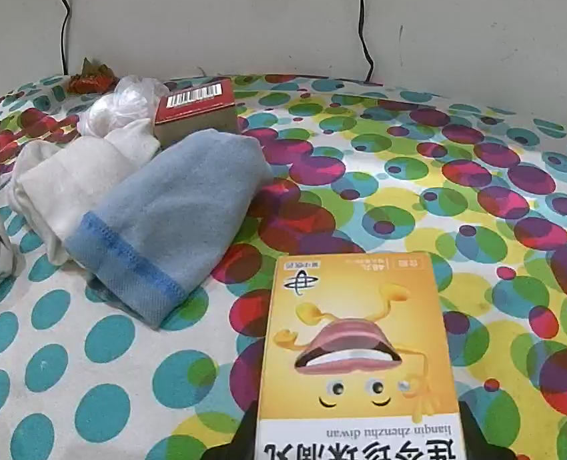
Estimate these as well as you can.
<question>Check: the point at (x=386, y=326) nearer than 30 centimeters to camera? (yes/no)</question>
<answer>Yes</answer>
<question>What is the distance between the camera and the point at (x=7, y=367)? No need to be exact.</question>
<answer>Roughly 15 centimeters.</answer>
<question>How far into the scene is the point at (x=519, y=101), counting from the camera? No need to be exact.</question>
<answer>The camera is 27 centimeters from the point at (x=519, y=101).</answer>
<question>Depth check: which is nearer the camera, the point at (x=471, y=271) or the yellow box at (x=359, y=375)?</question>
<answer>Should be the yellow box at (x=359, y=375).</answer>
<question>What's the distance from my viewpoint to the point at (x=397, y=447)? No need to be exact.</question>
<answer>Looks like 8 centimeters.</answer>
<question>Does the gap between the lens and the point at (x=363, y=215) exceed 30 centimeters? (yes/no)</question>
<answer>No</answer>
